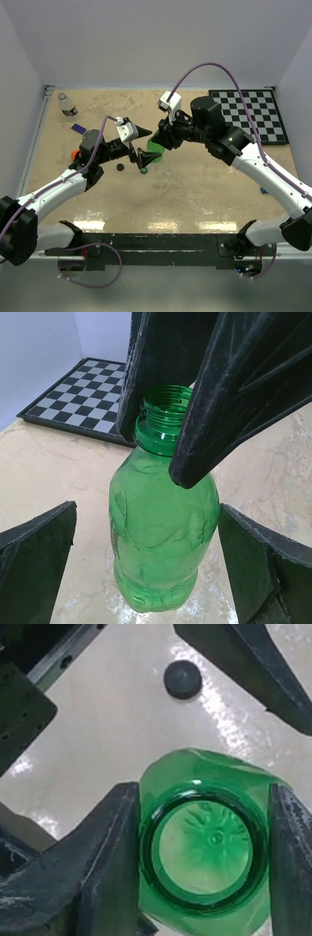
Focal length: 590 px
Need depth of the bottle at (201, 923) from the camera. (in inches) Roughly is fine.
=> 6
Need depth of the spot at pixel (268, 657) from the camera. (in inches) Roughly is fine.
=> 7
Need depth of the spot at pixel (109, 630) from the camera. (in inches) Roughly is fine.
=> 19
Need depth of the spot at pixel (136, 825) from the camera. (in inches) Roughly is fine.
=> 5
